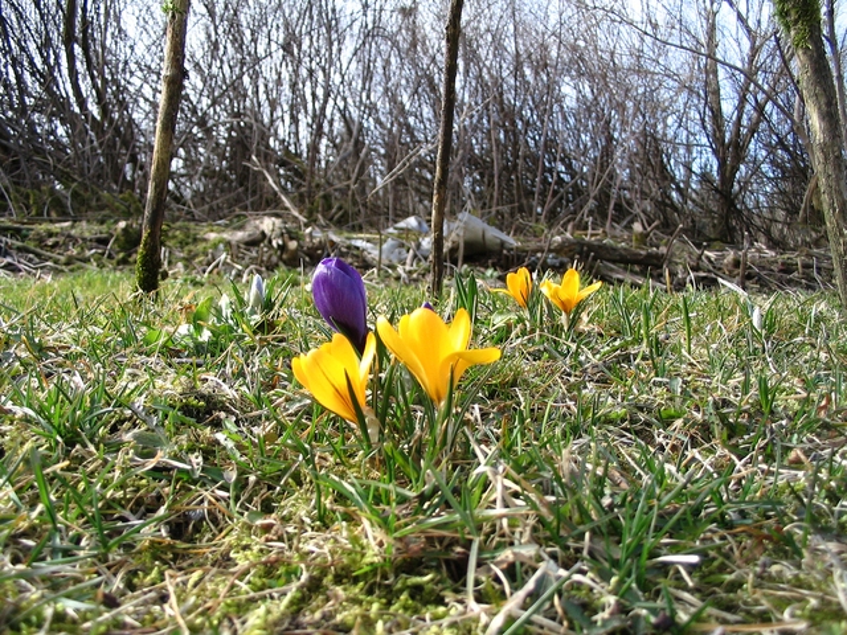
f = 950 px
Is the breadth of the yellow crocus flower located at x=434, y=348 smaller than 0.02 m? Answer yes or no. No.
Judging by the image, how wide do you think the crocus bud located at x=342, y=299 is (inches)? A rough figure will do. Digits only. 1
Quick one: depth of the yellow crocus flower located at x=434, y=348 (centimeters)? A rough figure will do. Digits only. 41
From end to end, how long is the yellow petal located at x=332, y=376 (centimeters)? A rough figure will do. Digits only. 3
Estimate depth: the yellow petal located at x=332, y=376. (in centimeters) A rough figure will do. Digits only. 41
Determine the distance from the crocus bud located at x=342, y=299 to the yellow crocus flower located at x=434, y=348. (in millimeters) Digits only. 62
